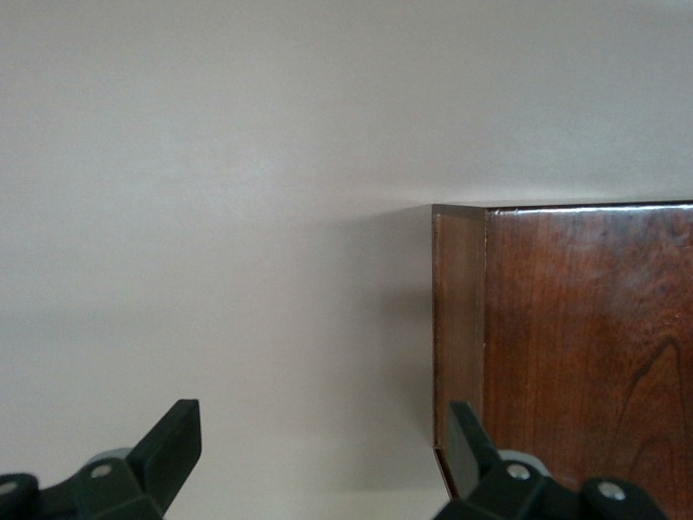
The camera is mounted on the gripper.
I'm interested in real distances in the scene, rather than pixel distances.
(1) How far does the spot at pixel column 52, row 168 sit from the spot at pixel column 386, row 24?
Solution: 45.8 cm
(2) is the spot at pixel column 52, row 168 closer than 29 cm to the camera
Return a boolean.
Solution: False
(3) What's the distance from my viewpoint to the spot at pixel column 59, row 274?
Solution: 55.3 cm
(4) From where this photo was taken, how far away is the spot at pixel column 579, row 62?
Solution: 51.7 cm
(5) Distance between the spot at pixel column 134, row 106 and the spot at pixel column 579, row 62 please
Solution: 55.8 cm
